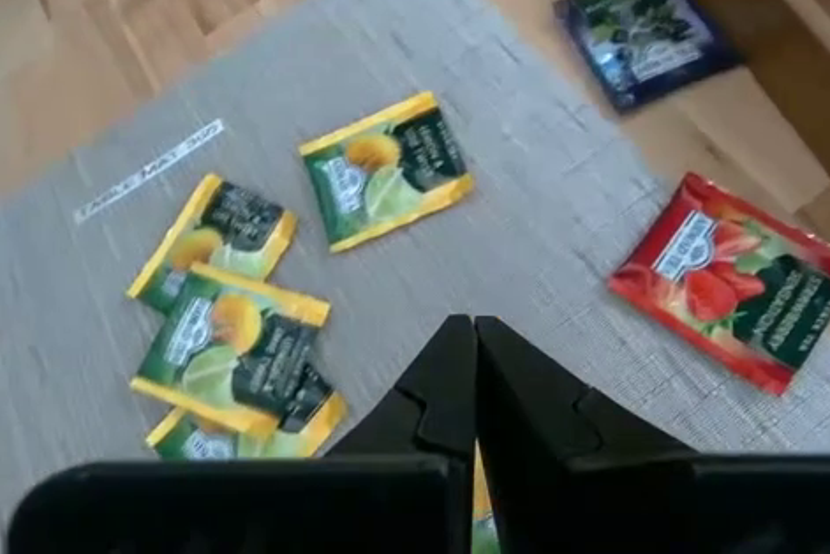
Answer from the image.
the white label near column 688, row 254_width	0.017 m
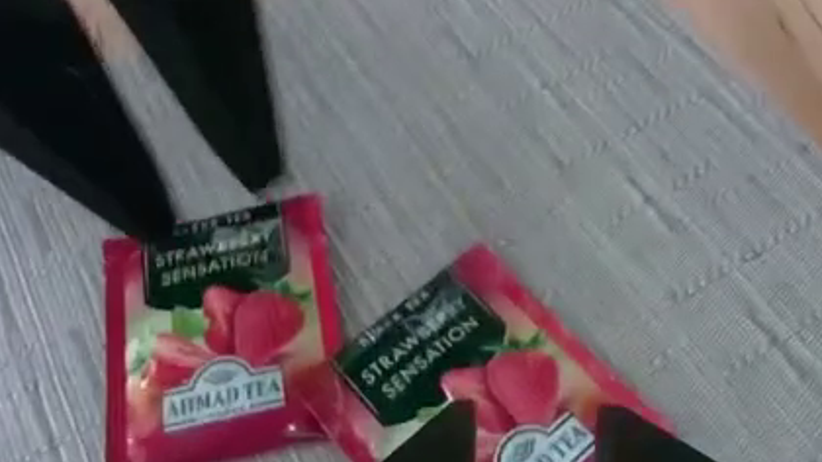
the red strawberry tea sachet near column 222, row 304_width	0.066 m
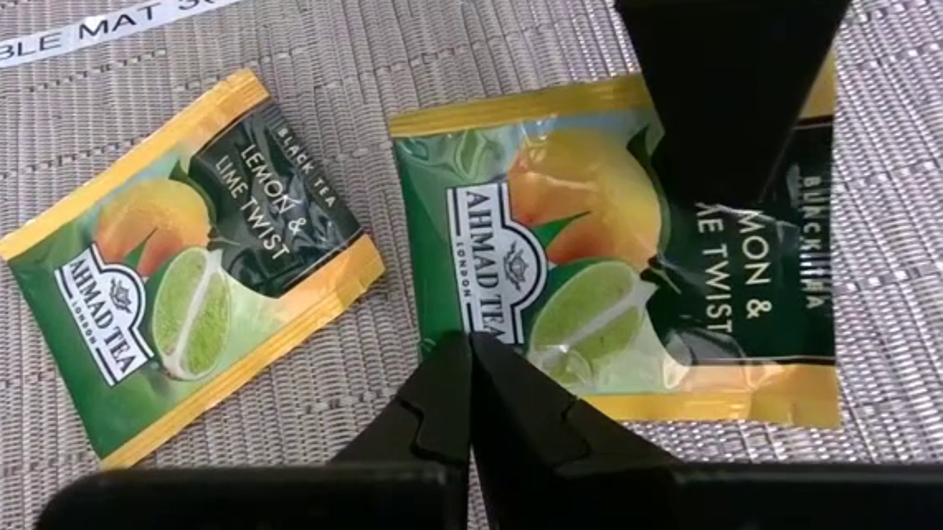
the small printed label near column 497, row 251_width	0.016 m
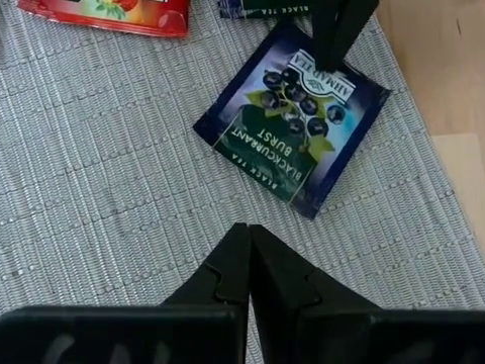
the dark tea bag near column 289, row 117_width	0.064 m
